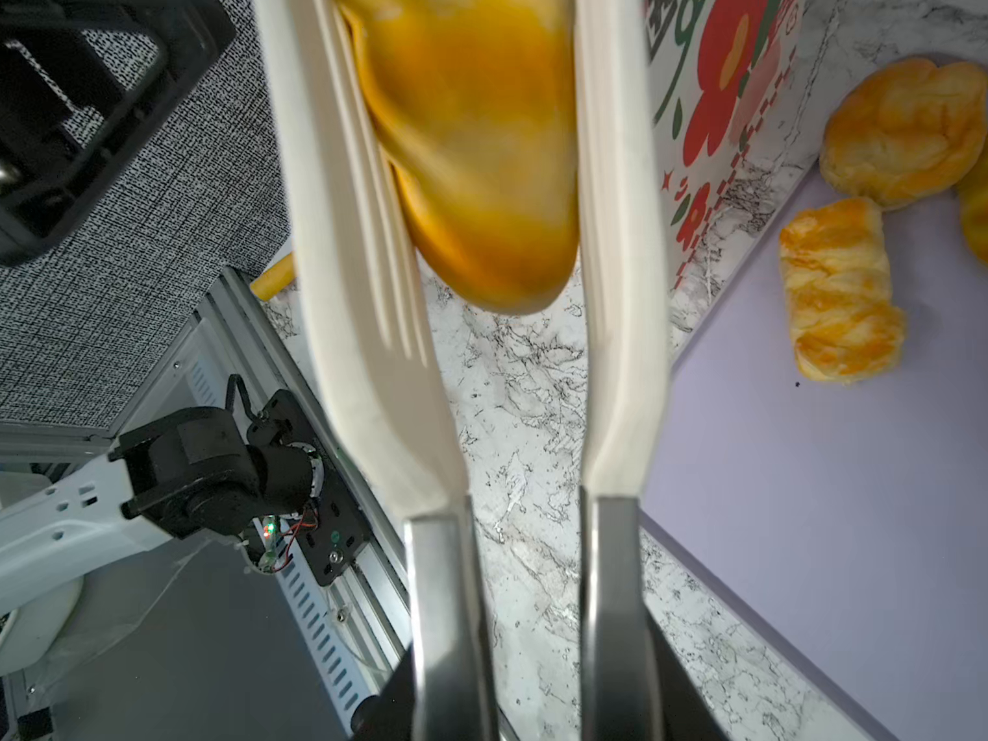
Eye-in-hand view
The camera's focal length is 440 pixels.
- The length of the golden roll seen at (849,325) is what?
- 108 millimetres.
